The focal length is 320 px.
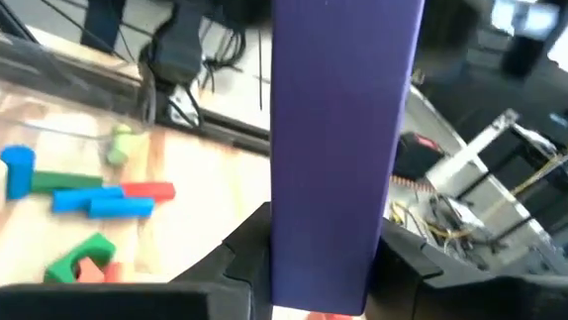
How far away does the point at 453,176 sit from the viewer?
4.161 meters

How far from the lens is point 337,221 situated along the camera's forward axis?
0.252 ft

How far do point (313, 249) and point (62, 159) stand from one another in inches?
18.33

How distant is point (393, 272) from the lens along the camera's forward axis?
0.242 ft

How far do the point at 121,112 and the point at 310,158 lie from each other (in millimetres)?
567

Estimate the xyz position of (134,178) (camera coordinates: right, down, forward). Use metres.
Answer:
(-0.221, 0.028, 0.470)

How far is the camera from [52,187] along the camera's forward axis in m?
0.380

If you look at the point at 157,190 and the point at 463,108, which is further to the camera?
the point at 463,108

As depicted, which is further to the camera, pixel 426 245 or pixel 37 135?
pixel 37 135

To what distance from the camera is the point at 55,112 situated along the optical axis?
0.478 metres

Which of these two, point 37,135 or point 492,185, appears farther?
point 492,185

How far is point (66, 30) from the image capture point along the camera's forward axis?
645 millimetres

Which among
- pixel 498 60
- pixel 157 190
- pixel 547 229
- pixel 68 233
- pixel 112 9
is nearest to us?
pixel 498 60

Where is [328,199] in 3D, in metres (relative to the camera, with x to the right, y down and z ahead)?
(0.010, 0.009, 0.075)

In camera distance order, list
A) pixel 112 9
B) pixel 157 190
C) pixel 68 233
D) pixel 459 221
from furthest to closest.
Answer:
pixel 459 221, pixel 112 9, pixel 157 190, pixel 68 233

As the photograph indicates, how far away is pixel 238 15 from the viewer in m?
0.141

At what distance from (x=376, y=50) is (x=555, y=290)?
46 millimetres

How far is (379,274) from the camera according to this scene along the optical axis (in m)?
0.082

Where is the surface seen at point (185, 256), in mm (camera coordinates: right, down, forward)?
(-131, 128, 425)

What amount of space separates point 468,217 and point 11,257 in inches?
161.45

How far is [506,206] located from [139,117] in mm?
3959

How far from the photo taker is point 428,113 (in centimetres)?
533.4

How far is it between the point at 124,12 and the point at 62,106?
0.380m
